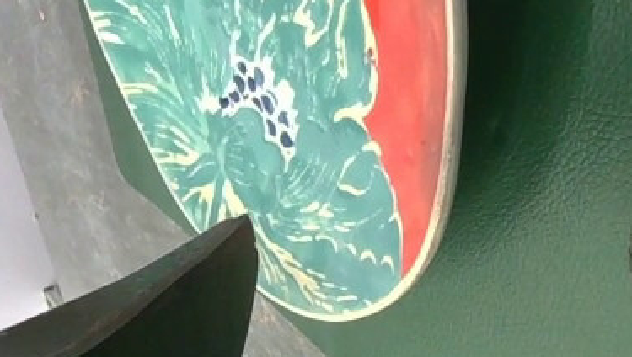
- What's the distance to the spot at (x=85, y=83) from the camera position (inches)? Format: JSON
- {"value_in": 18.3}
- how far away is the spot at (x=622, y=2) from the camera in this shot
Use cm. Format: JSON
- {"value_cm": 13.0}
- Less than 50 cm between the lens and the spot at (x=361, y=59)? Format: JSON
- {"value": true}
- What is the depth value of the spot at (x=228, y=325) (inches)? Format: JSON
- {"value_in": 5.3}
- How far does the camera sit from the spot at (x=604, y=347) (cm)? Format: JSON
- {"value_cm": 16.6}
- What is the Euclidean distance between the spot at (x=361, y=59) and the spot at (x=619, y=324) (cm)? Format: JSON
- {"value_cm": 9.1}
